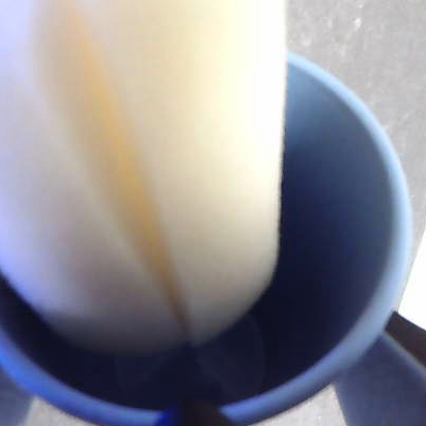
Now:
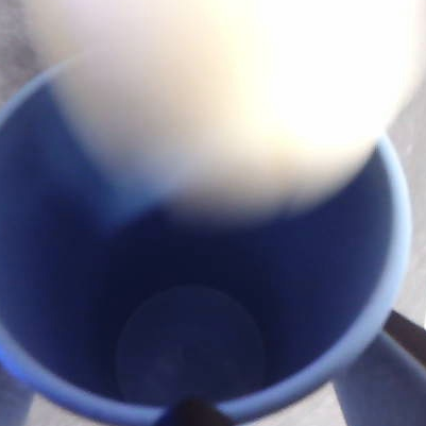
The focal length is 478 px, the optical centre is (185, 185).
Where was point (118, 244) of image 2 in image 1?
moved
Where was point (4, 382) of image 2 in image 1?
on the gripper
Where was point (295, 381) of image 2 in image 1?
on the gripper
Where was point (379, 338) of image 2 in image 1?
on the gripper
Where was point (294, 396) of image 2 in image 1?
on the gripper
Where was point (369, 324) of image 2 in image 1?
on the gripper
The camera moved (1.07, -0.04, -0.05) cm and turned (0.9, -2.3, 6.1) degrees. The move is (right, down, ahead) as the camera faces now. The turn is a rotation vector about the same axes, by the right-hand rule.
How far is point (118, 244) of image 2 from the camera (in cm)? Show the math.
Match in image 1: it moved, so can't triangulate
Depth ≈ 13.5 cm
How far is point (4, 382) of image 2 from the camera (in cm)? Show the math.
Match in image 1: it moves with the camera, so can't triangulate
Depth ≈ 9.3 cm
